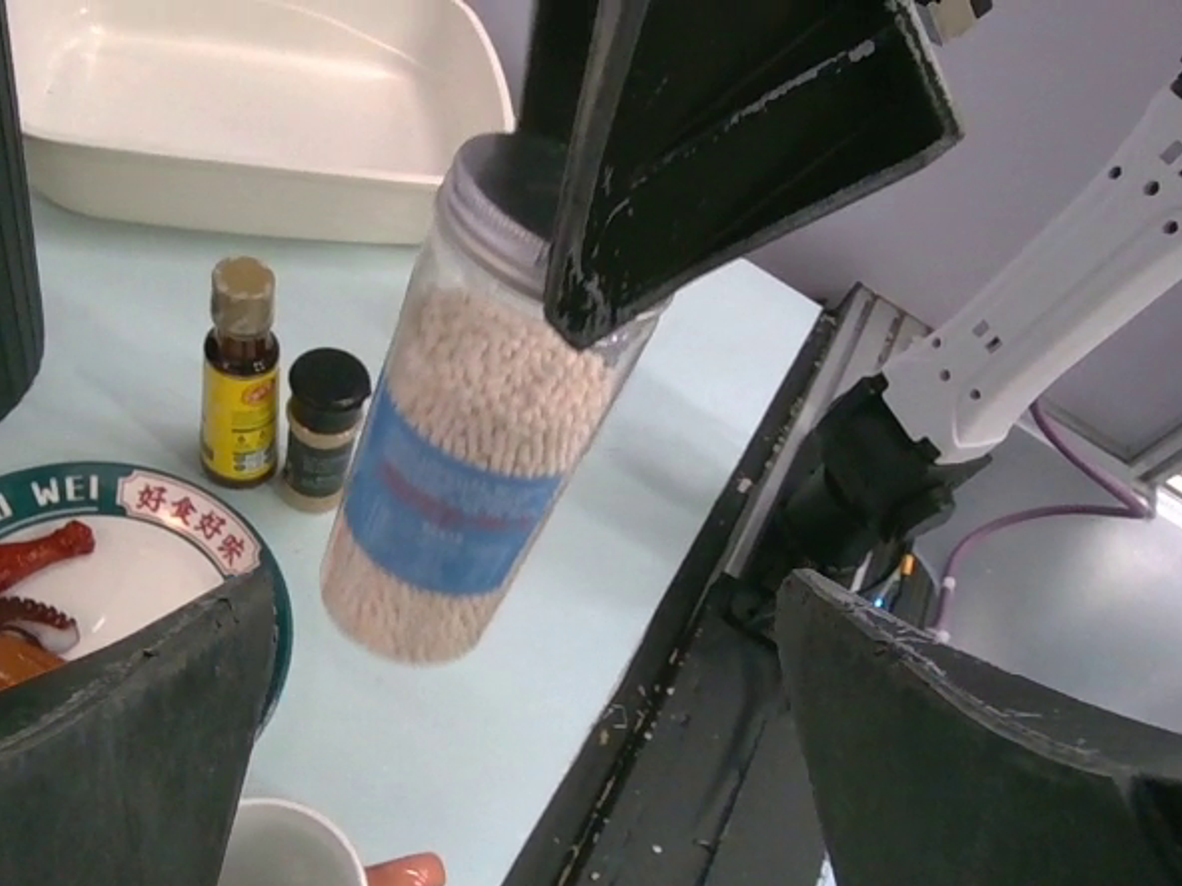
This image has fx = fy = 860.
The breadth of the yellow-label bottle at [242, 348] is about 1.4 inches.
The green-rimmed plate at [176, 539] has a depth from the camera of 18.3 inches.
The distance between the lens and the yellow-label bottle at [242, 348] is 16.2 inches.
